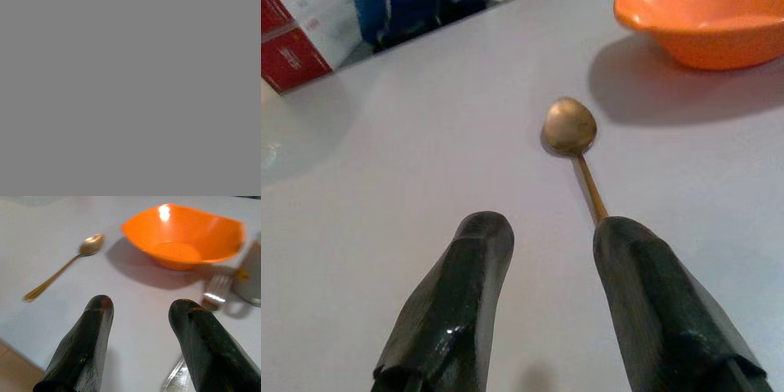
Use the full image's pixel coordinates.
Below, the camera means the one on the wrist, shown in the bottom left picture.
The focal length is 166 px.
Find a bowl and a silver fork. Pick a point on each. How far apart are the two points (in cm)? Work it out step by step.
Bowl: pixel (183, 235), depth ≈ 31.8 cm
Silver fork: pixel (216, 293), depth ≈ 22.9 cm
Difference in the image plane ≈ 11.3 cm
Depth difference = 31.8 - 22.9 = 8.9 cm
Straight-line distance = √(difference in the image plane² + depth difference²) = √(11.3² + 8.9²) = 14.4 cm
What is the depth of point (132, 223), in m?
0.275
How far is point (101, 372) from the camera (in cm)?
7.4
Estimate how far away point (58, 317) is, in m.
0.208
